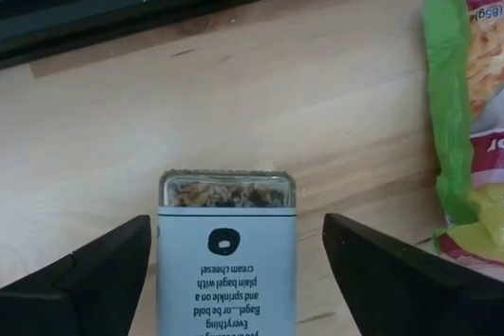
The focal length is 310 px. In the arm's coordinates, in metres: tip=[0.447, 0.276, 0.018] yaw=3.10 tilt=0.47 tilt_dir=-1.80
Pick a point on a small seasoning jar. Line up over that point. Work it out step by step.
Small seasoning jar: pixel (226, 257)
Spot straight below the gripper: (242, 228)
Offset right in the image ≈ -0.010 m
Offset up in the image ≈ -0.005 m
Image right, in the arm's axes = (cos(yaw), sin(yaw)) = (cos(3.10), sin(3.10)) = (-0.999, 0.042)
Image up, in the arm's axes = (-sin(yaw), cos(yaw)) = (-0.042, -0.999)
Move = offset right * image right + offset up * image up = -0.010 * (-0.999, 0.042) + (-0.005) * (-0.042, -0.999) = (0.010, 0.005) m
Target = tip + move = (0.447, 0.276) + (0.010, 0.005) = (0.457, 0.281) m
Distance to move = sqrt(0.010^2 + 0.005^2) = 0.011 m
Lined up before the move (within 0.02 m)? 0.011 < 0.02, so yes
